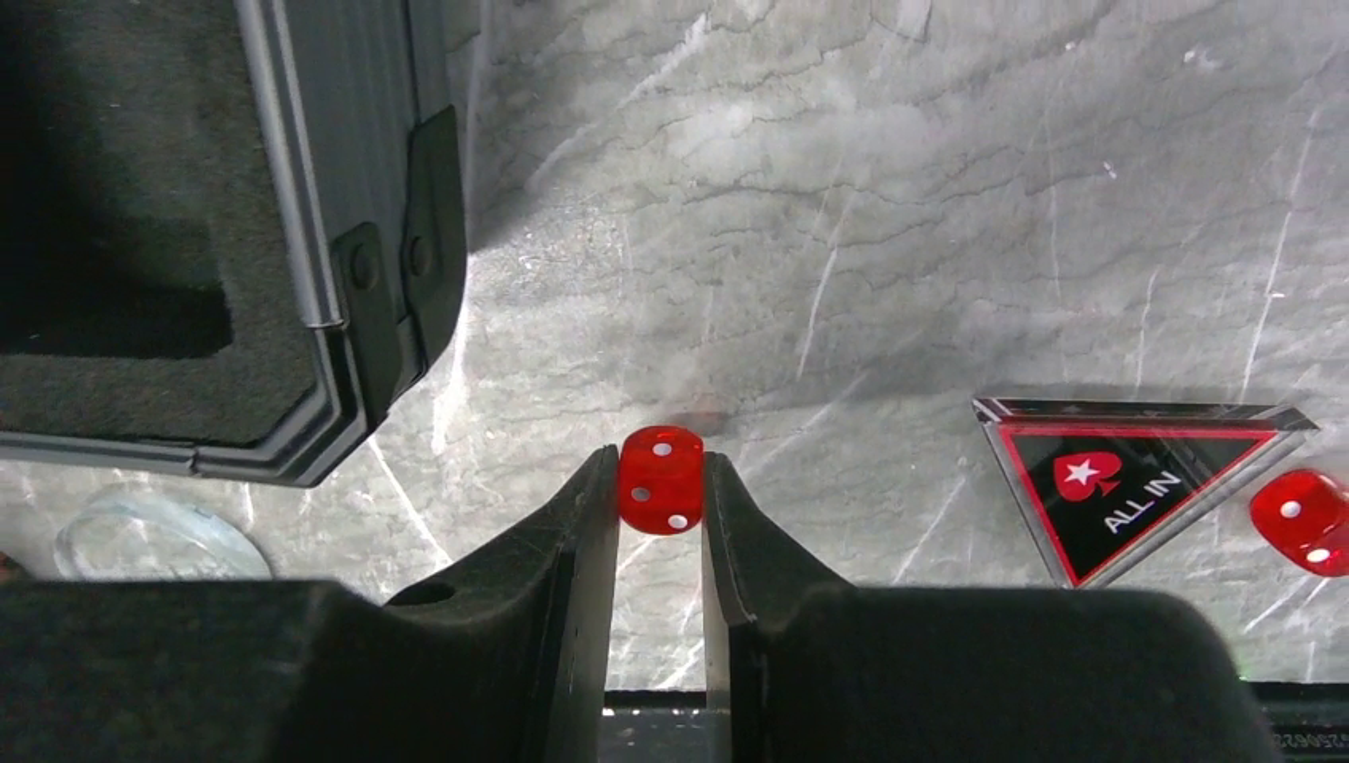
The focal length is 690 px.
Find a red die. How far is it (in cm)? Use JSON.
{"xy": [1300, 507], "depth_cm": 15.7}
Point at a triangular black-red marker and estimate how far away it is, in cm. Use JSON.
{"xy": [1122, 468], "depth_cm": 15.6}
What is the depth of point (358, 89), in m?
0.085
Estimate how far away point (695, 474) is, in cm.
13.4
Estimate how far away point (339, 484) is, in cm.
18.7
